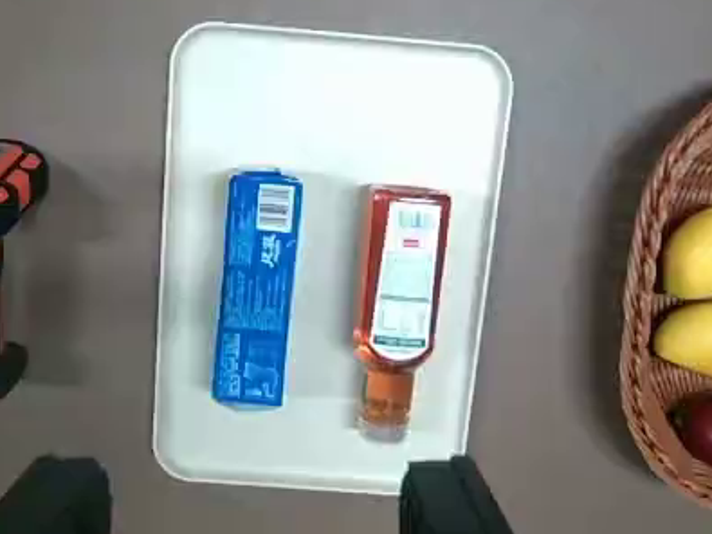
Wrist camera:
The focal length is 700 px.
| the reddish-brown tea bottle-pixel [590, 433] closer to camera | The reddish-brown tea bottle |
